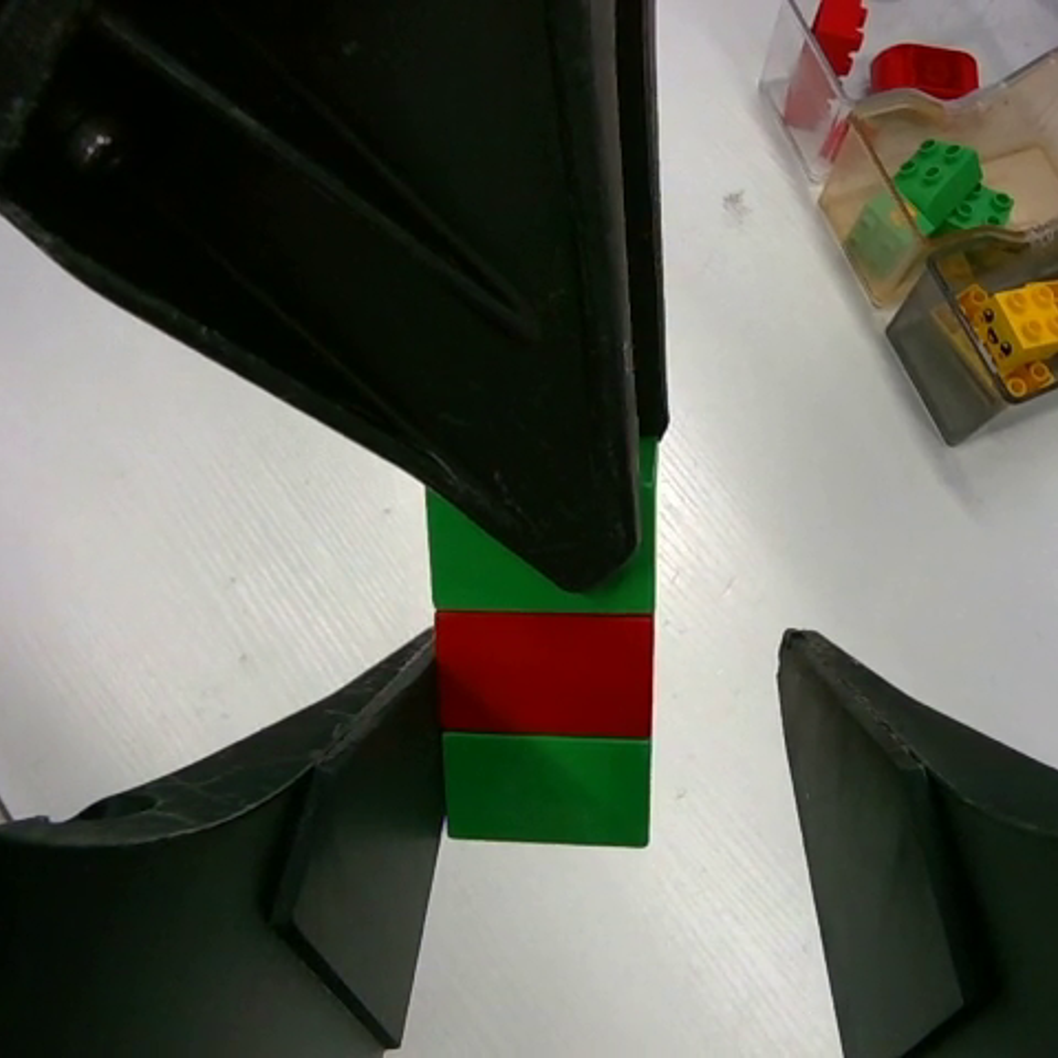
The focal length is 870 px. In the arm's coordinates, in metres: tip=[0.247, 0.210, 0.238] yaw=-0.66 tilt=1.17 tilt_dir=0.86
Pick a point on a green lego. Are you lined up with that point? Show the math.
Green lego: at (942, 170)
Going straight down, the gripper lands at: (618, 646)
Error right in the picture ≈ 0.184 m
Error up in the picture ≈ 0.275 m
Picture right, in the arm's axes = (cos(yaw), sin(yaw)) = (cos(-0.66), sin(-0.66)) = (0.790, -0.613)
Picture up, in the arm's axes = (-sin(yaw), cos(yaw)) = (0.613, 0.790)
Move = error right × picture right + error up × picture up = 0.184 × (0.790, -0.613) + 0.275 × (0.613, 0.790) = (0.314, 0.104) m
Target = tip + move = (0.247, 0.210) + (0.314, 0.104) = (0.561, 0.314) m
Length of the move = √(0.314² + 0.104²) = 0.331 m
Lined up (within 0.02 m)? 0.331 ≥ 0.02, so no
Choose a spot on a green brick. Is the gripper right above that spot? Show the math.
Green brick: at (516, 787)
Going straight down, the gripper lands at: (618, 646)
Error right in the picture ≈ -0.017 m
Error up in the picture ≈ -0.023 m
Picture right, in the arm's axes = (cos(yaw), sin(yaw)) = (cos(-0.66), sin(-0.66)) = (0.790, -0.613)
Picture up, in the arm's axes = (-sin(yaw), cos(yaw)) = (0.613, 0.790)
Move = error right × picture right + error up × picture up = -0.017 × (0.790, -0.613) + (-0.023) × (0.613, 0.790) = (-0.028, -0.008) m
Target = tip + move = (0.247, 0.210) + (-0.028, -0.008) = (0.219, 0.202) m
Length of the move = √((-0.028)² + (-0.008)²) = 0.029 m
Lined up (within 0.02 m)? 0.029 ≥ 0.02, so no
